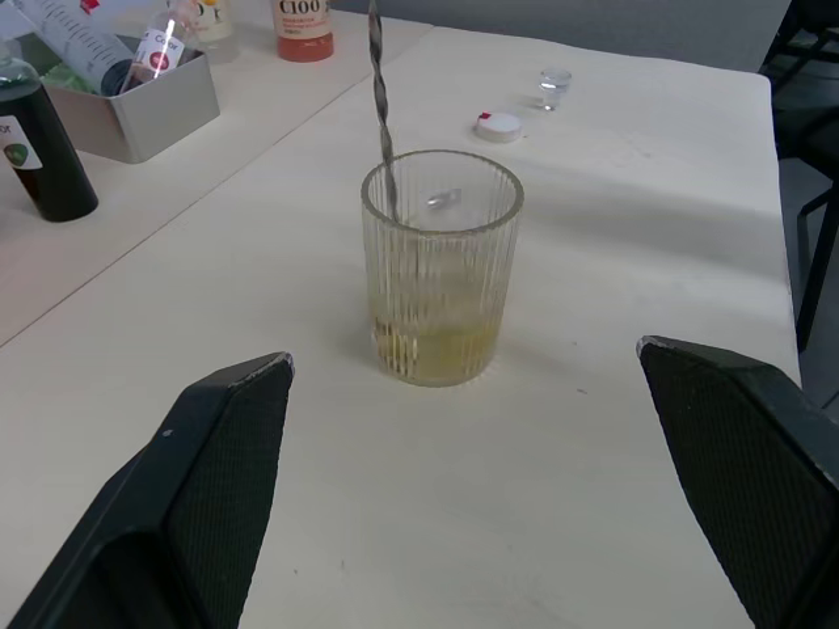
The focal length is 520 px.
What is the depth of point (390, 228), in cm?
21.3
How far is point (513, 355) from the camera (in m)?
0.271
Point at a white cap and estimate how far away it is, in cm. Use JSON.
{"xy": [498, 126], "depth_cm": 44.5}
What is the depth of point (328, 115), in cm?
48.2
